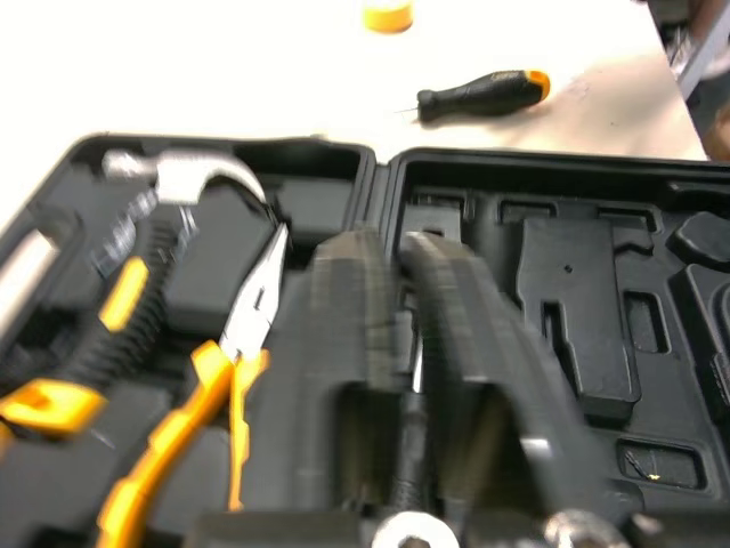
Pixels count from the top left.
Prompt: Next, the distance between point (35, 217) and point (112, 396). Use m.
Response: 0.126

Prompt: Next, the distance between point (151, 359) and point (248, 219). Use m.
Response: 0.068

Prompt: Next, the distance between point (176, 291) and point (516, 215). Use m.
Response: 0.157

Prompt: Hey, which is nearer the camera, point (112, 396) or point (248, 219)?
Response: point (112, 396)

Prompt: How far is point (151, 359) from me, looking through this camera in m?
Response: 0.176

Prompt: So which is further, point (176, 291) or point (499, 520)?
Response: point (176, 291)

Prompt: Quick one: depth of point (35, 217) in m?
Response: 0.220

